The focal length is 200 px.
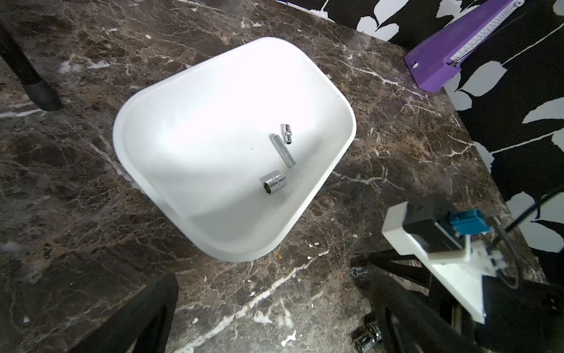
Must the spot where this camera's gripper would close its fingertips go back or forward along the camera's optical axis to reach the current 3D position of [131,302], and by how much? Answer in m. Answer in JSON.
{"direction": "back", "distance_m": 0.023}

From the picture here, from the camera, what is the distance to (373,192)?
32.1cm

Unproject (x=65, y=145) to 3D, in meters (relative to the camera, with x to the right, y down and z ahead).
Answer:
(-0.199, -0.023, 0.185)

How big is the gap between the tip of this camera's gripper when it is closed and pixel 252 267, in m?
0.127

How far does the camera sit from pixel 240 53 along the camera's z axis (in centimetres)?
22.4

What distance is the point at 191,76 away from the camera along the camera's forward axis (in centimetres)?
18.9

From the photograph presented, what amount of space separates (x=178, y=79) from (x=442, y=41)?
1.980 ft

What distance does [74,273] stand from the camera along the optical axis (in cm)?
15.8

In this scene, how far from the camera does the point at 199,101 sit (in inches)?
8.87

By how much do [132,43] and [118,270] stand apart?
24.9cm

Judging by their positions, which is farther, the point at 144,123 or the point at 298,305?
the point at 298,305

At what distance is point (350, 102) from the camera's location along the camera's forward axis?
1.266 feet

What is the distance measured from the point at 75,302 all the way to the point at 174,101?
17.3cm

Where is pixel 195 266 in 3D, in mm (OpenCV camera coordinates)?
(-79, 86, 191)

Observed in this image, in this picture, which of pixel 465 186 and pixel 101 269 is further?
pixel 465 186

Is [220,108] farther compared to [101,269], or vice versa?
[220,108]

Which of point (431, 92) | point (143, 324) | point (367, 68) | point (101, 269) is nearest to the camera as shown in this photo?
point (143, 324)

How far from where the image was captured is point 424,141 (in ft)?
1.439

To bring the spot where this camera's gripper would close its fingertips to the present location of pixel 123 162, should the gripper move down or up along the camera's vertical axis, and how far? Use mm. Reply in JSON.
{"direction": "up", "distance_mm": 56}

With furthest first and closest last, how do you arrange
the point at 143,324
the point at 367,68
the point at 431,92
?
the point at 431,92 → the point at 367,68 → the point at 143,324

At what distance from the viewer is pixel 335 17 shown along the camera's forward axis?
19.22 inches

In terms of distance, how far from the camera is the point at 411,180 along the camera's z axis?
1.219 ft

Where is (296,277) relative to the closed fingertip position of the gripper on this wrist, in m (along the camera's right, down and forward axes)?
(0.022, 0.063, 0.130)

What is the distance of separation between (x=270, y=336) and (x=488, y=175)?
635 millimetres

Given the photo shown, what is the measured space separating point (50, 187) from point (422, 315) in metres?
0.269

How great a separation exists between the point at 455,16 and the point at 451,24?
0.149 metres

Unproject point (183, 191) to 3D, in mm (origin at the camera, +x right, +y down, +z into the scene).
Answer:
(-98, 20, 207)
